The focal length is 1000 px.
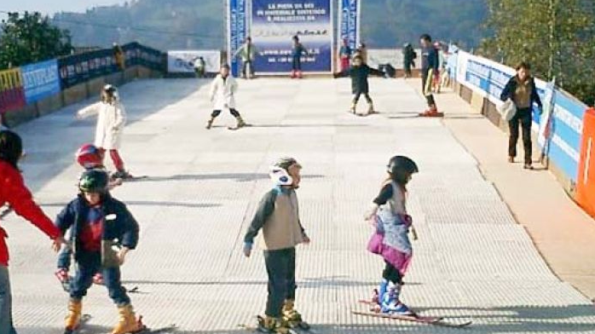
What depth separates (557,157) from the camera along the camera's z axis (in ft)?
51.3

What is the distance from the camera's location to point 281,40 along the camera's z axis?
4052 cm

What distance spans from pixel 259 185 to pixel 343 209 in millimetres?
2003

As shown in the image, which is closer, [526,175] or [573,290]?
[573,290]

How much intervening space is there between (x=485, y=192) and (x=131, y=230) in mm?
8224

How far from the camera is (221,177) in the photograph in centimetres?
1586

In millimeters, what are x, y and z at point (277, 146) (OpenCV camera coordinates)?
(-384, -400, 19252)

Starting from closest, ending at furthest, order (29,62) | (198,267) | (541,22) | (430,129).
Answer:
(198,267) < (430,129) < (541,22) < (29,62)

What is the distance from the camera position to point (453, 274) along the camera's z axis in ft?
34.0

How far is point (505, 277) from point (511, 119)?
6.39 metres

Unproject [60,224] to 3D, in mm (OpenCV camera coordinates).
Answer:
(-1752, 426, 7408)

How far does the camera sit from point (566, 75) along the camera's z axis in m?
28.7

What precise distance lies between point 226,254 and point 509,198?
16.0 feet

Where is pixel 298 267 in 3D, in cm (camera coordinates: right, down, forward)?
(1, 106, 1051)

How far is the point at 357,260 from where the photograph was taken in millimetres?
10901

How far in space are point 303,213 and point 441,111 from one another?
12.1 m

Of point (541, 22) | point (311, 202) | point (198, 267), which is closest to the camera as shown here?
point (198, 267)

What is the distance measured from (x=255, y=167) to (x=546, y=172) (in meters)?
4.74

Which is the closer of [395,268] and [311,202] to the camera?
[395,268]

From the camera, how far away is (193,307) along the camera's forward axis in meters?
8.78

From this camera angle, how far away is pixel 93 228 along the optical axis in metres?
7.38

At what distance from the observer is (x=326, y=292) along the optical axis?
9407 mm

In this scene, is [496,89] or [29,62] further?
[29,62]
